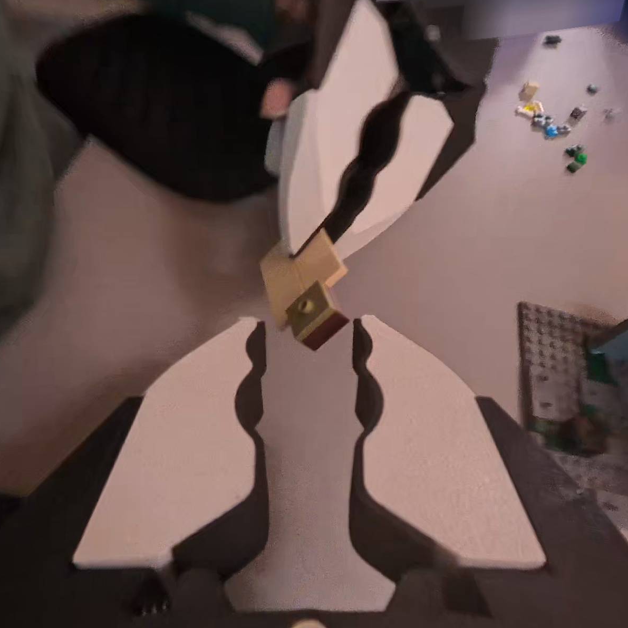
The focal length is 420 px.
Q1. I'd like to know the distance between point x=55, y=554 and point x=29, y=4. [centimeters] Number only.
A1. 45.2

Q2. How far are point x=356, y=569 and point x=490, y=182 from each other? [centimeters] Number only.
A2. 28.8

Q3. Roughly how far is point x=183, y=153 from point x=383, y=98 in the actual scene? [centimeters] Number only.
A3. 14.0

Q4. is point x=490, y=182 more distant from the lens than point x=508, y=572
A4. Yes

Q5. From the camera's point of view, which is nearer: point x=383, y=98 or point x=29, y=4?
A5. point x=383, y=98

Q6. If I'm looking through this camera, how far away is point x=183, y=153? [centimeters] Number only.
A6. 26.3

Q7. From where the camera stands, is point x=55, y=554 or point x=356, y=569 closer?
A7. point x=55, y=554

